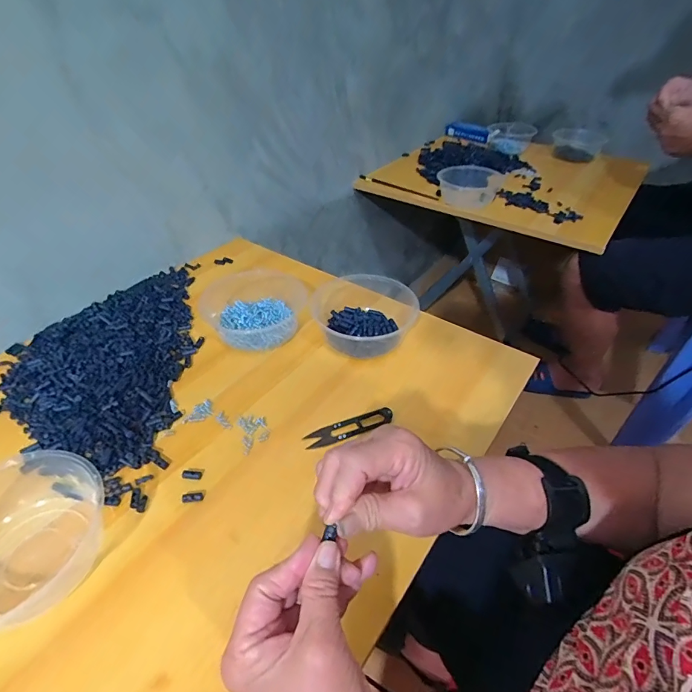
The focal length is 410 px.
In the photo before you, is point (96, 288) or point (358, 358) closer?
point (358, 358)

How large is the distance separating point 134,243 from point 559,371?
1.011m

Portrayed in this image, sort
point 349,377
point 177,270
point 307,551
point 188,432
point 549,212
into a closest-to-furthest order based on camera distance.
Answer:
1. point 307,551
2. point 188,432
3. point 349,377
4. point 177,270
5. point 549,212

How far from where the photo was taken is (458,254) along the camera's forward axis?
4.191ft

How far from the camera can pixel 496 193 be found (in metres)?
0.856

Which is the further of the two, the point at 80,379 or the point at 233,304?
the point at 233,304

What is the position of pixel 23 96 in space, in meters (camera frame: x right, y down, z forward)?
(-0.366, -0.283, 0.462)

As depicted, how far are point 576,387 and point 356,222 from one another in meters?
0.703

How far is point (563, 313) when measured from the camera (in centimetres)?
124.3

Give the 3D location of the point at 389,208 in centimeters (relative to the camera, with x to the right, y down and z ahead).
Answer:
(11.5, -36.2, 107.3)

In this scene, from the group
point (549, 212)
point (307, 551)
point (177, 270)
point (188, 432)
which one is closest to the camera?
point (307, 551)

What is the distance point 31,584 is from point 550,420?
1.010 meters

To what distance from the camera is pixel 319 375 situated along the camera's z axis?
509 millimetres

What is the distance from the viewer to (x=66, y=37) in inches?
18.21

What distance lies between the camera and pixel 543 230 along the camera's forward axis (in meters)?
0.766

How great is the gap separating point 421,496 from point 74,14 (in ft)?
2.030

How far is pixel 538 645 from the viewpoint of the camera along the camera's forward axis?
0.389m

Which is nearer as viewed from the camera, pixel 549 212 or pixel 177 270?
pixel 177 270

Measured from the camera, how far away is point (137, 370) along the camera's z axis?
49.4 centimetres

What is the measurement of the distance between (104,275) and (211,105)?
305mm

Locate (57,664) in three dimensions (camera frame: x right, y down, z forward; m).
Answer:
(-0.207, 0.229, 0.292)

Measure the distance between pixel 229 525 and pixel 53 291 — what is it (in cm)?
42.7

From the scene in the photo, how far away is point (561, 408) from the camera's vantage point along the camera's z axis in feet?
3.332
